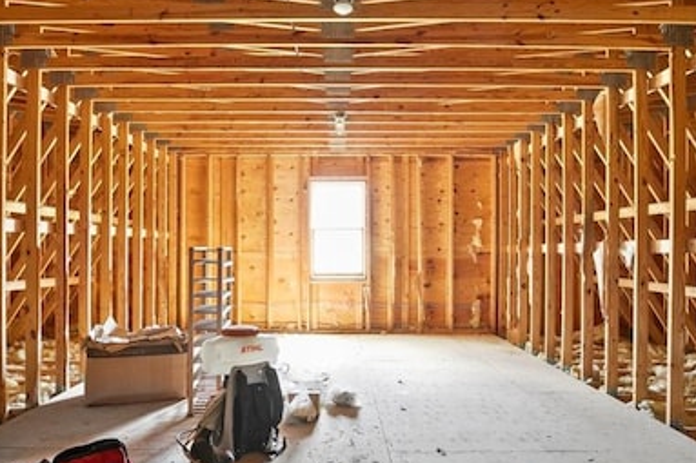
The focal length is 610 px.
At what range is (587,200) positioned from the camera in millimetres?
5420

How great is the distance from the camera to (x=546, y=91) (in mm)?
5590

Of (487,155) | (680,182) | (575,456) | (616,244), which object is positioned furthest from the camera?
(487,155)

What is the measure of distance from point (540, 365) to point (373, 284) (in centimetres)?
318

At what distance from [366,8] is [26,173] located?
2.89m

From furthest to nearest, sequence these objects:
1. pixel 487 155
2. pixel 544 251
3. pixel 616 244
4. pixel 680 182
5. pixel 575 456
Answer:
1. pixel 487 155
2. pixel 544 251
3. pixel 616 244
4. pixel 680 182
5. pixel 575 456

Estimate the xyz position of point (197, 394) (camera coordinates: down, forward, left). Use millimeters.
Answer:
(1270, 4710, 1173)

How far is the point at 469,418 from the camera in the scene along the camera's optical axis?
13.8 ft

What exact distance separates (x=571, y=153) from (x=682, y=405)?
265 centimetres

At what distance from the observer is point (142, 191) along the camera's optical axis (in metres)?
6.99

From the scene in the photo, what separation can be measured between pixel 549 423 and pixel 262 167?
5.91 meters

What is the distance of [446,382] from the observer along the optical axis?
5.38m

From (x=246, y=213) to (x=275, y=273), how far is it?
3.19 ft

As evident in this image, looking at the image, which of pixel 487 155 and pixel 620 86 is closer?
pixel 620 86

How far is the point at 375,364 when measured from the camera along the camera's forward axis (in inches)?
245

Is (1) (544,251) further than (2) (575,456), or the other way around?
(1) (544,251)

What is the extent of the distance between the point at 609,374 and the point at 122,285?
4.79 metres

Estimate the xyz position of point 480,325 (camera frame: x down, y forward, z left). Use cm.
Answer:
(137, 888, -192)

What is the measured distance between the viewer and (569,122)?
588cm

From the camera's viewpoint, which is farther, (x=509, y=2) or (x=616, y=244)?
(x=616, y=244)

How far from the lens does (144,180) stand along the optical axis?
7.48 m

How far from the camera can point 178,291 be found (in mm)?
8744

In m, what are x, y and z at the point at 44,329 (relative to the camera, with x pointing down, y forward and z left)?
(1.29, 7.91, 3.98)
